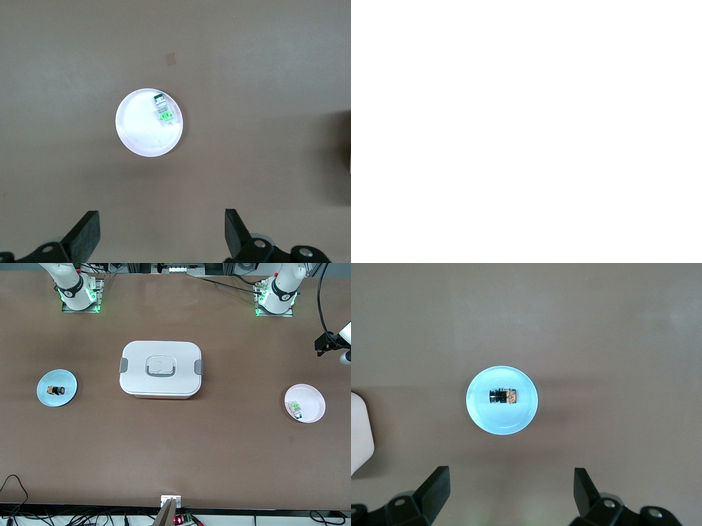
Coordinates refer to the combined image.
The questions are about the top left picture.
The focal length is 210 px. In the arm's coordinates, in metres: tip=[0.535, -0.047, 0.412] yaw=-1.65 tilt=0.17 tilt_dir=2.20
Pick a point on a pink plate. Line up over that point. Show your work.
Pink plate: pixel (138, 132)
Where the gripper would land: (193, 125)
Offset right in the image ≈ -0.154 m
Offset up in the image ≈ -0.016 m
Image right, in the arm's axes = (cos(yaw), sin(yaw)) = (cos(-1.65), sin(-1.65)) = (-0.079, -0.997)
Image up, in the arm's axes = (-sin(yaw), cos(yaw)) = (0.997, -0.079)
Move = offset right × image right + offset up × image up = -0.154 × (-0.079, -0.997) + (-0.016) × (0.997, -0.079) = (-0.004, 0.155) m
Target = tip + move = (0.535, -0.047) + (-0.004, 0.155) = (0.531, 0.108) m
Distance to move = √((-0.004)² + 0.155²) = 0.155 m
Lined up to begin with (within 0.02 m)? 0.155 ≥ 0.02, so no
